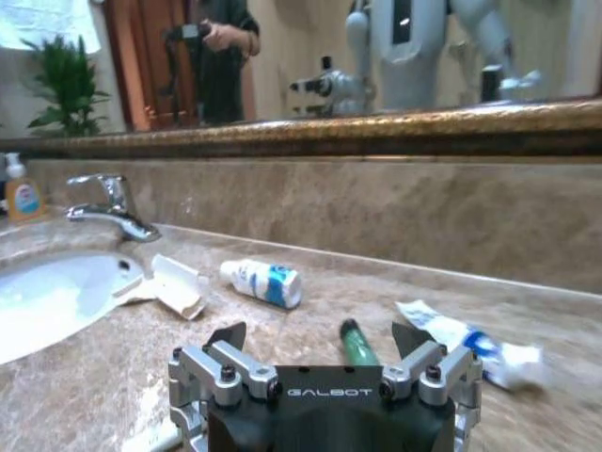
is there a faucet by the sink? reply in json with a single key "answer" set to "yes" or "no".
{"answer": "yes"}
What distance separates the spot at pixel (469, 271) from the camera? No need to be exact. Use a full sentence.
From where the picture was taken, the spot at pixel (469, 271) is about 0.44 meters away.
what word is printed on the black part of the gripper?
galbot
How far from the camera would you say the spot at pixel (309, 125) is? No need to be exact. Use a full sentence.
Looking through the camera, the spot at pixel (309, 125) is about 0.52 meters away.
Is the green tube near (356, 344) set back farther from the camera than the spot at pixel (50, 185)? Yes or no?
No
Please identify which of the spot at pixel (282, 30) and the spot at pixel (457, 212) is nearest the camera. Use a full sentence.
Looking at the spot at pixel (282, 30) and the spot at pixel (457, 212), the camera sits closer to the spot at pixel (457, 212).
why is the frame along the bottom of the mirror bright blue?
the mirror's frame isn't blue, it's a gold-brown color.
